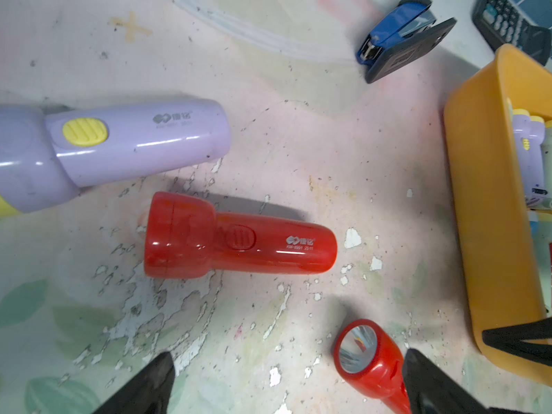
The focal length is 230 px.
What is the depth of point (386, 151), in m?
0.257
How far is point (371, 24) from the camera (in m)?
0.278
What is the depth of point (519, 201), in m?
0.221
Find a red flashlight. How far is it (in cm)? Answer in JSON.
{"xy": [368, 357], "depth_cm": 16.6}
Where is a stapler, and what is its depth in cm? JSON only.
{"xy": [404, 35], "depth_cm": 25.9}
